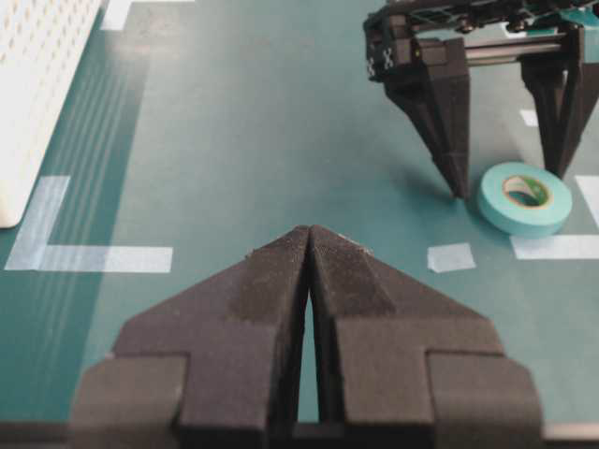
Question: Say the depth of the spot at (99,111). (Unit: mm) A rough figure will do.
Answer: About 398 mm.

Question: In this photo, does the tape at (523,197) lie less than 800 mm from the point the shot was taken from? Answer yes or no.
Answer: yes

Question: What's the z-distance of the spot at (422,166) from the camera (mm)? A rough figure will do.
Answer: I'd estimate 377 mm.

